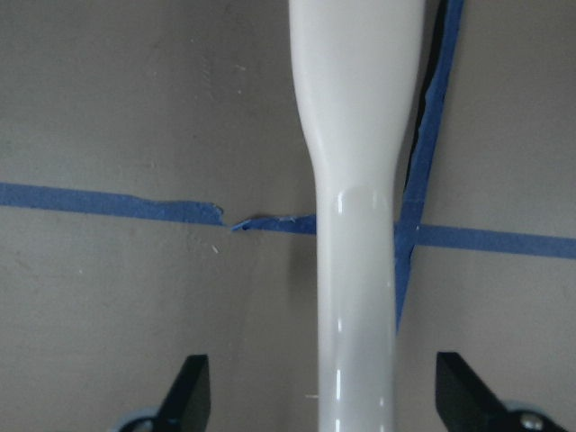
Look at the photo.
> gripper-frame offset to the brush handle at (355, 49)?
6 millimetres right, 109 millimetres up and 36 millimetres back in the gripper frame.
